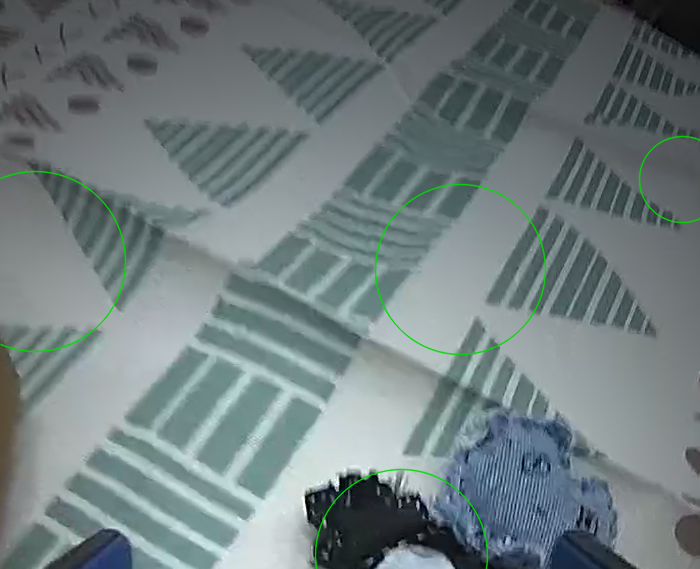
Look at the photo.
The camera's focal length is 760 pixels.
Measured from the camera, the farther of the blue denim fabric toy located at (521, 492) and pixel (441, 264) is pixel (441, 264).
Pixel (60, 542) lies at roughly 0.20 m from the camera.
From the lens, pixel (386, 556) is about 0.20 m away.
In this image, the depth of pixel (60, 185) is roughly 0.29 m.
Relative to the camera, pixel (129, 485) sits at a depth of 0.22 m.
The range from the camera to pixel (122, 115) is 0.35 m.
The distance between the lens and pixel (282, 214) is 0.32 m.
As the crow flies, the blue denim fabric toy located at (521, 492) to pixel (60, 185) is 0.21 m.
